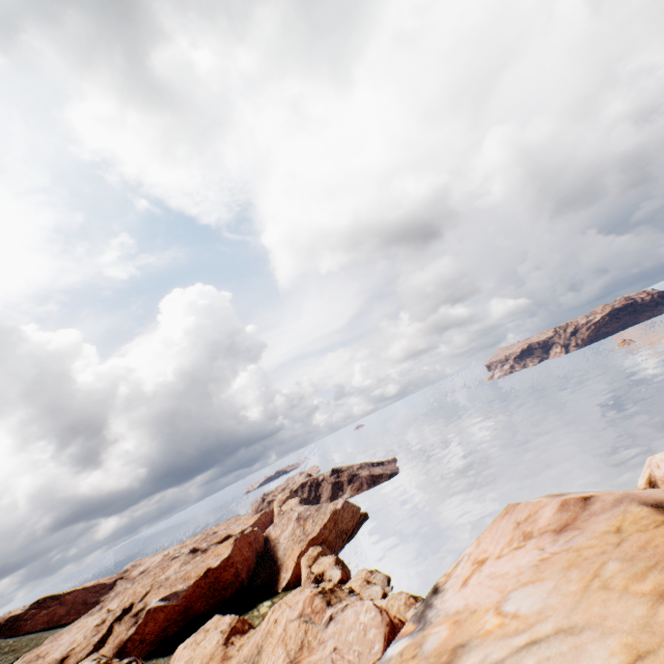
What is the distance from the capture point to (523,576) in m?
4.05

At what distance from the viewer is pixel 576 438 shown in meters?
69.0

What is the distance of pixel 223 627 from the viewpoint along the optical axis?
140 feet

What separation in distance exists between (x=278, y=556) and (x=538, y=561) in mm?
82000

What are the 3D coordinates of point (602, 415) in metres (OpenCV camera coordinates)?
(60.39, 18.66, 74.19)

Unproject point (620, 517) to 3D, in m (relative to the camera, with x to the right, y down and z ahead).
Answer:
(3.22, 2.06, 3.70)

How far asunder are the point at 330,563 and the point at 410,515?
2165cm

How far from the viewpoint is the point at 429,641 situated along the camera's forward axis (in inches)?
168

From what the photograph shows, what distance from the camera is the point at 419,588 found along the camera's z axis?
4547cm

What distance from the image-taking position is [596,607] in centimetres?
269

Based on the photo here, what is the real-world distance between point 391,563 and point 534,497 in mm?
25967

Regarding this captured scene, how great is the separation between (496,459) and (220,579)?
6417cm

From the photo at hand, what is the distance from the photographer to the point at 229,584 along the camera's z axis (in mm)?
63125

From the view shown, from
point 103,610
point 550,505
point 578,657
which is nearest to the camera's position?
point 578,657

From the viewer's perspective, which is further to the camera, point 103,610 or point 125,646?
point 103,610

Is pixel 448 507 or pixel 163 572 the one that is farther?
pixel 163 572

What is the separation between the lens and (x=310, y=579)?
54.4 meters

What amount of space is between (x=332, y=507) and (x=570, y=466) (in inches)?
1913

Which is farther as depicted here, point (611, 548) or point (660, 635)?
point (611, 548)

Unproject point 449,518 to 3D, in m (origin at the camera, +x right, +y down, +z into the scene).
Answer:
(21.69, 34.30, 61.16)

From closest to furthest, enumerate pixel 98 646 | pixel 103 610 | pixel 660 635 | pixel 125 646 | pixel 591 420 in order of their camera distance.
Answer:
pixel 660 635 < pixel 125 646 < pixel 98 646 < pixel 103 610 < pixel 591 420

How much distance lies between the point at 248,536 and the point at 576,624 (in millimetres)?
86630

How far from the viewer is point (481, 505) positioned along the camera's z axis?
197 feet
